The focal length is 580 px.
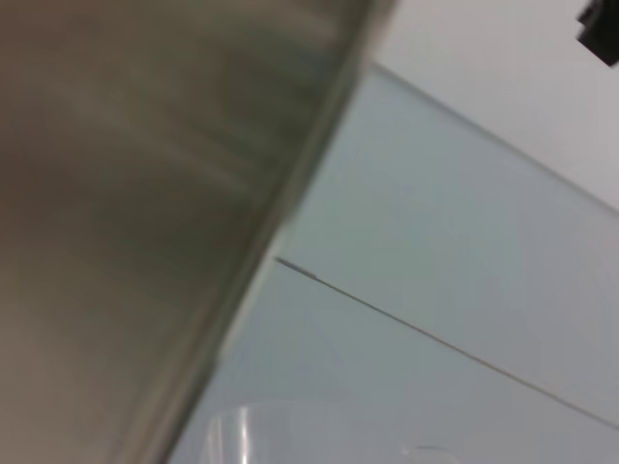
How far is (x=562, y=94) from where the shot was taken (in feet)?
2.59

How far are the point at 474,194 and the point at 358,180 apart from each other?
0.587 feet

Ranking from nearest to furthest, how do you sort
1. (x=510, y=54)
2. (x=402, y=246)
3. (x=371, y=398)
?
1. (x=371, y=398)
2. (x=402, y=246)
3. (x=510, y=54)

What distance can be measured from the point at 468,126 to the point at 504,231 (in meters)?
0.18

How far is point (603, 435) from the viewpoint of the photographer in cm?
61.7

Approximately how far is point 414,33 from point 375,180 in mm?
229

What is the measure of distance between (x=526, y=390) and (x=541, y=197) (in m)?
0.32

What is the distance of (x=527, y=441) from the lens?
569 mm

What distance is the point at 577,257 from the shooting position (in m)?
0.79

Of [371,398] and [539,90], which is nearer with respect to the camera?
[371,398]

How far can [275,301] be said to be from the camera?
1.748ft

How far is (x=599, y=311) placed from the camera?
0.74 metres

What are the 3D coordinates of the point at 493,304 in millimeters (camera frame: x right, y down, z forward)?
(199, 80, 658)

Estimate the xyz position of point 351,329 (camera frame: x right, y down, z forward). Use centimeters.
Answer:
(3.4, 9.1, 55.2)

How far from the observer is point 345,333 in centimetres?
54.7

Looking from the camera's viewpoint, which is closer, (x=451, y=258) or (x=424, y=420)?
(x=424, y=420)

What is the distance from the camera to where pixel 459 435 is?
538 millimetres

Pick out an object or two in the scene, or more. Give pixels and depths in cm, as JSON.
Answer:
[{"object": "grain cup", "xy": [243, 436], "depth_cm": 44.8}]
